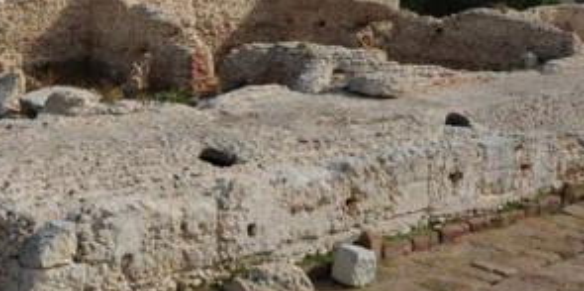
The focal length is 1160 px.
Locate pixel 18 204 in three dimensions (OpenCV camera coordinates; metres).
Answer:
(-1.82, 0.40, 7.63)

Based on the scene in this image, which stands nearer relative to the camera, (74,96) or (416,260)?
(416,260)

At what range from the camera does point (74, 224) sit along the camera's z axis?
734cm

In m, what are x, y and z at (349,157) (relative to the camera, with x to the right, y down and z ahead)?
(0.46, 0.09, 9.55)

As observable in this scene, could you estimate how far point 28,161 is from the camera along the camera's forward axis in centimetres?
859

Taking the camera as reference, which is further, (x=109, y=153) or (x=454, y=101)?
(x=454, y=101)

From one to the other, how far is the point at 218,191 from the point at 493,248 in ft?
8.93

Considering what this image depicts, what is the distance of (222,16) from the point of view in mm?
19559

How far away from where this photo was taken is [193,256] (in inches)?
319

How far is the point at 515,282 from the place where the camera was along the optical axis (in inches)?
357

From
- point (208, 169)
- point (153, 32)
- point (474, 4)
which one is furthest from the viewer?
point (474, 4)

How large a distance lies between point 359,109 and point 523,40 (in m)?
7.52

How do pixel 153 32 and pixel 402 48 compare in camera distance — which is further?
pixel 402 48

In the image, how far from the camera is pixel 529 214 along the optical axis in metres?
10.9

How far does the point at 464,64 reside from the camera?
19.0 m

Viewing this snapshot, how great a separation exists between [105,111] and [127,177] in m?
2.64

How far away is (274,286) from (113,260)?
46.7 inches

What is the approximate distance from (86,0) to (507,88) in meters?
7.39

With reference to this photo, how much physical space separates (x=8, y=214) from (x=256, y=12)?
12953 mm

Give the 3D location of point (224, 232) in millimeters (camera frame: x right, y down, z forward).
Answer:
(-482, 622, 8314)

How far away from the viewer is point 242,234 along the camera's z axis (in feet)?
27.8

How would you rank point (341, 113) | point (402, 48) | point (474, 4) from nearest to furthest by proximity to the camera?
point (341, 113), point (402, 48), point (474, 4)

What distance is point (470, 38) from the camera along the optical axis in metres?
18.9
